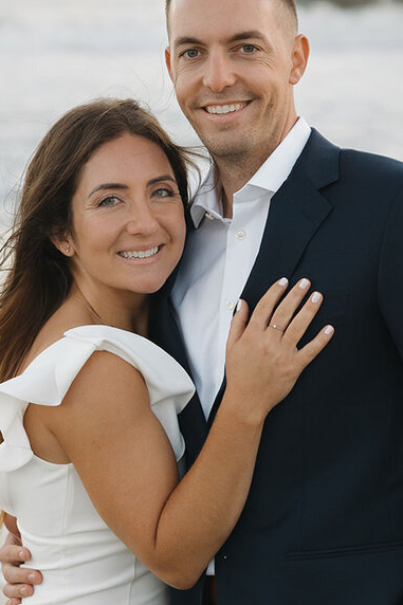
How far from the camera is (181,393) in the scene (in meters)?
2.11

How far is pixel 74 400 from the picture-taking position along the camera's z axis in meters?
2.06

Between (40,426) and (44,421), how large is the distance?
0.02m

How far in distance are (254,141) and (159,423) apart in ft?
1.71

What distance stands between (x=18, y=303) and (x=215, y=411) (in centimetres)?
51

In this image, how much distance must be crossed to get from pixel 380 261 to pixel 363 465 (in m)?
0.34

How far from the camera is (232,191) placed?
2.23 metres

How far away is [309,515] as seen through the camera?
2.02 meters

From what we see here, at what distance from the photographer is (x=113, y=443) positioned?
6.70 ft

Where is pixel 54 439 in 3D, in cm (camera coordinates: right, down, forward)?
(-25, 24, 212)

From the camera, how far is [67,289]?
7.89 feet

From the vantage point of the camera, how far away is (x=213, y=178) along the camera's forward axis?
2.29m

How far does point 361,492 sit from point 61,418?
0.52 meters

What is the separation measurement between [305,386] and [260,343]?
11 centimetres

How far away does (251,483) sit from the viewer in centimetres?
205

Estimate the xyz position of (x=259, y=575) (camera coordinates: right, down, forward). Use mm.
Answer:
(98, 460, 2051)

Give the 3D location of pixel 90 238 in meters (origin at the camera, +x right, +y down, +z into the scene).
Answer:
(-0.20, -0.12, 2.25)

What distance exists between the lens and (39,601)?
2189 millimetres
